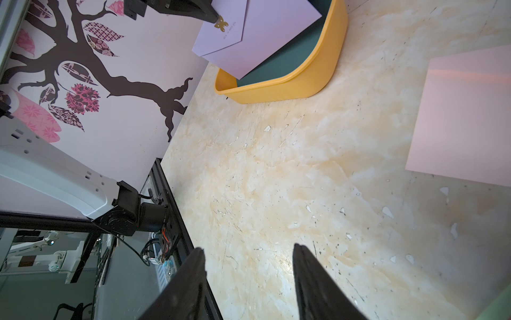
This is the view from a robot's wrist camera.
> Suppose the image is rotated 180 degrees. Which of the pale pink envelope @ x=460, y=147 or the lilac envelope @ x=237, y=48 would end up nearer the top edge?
The pale pink envelope
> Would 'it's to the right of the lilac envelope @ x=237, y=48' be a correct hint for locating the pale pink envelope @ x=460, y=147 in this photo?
Yes
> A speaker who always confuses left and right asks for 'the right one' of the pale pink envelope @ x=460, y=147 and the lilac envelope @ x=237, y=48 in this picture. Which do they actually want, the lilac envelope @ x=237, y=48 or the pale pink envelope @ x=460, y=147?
The lilac envelope
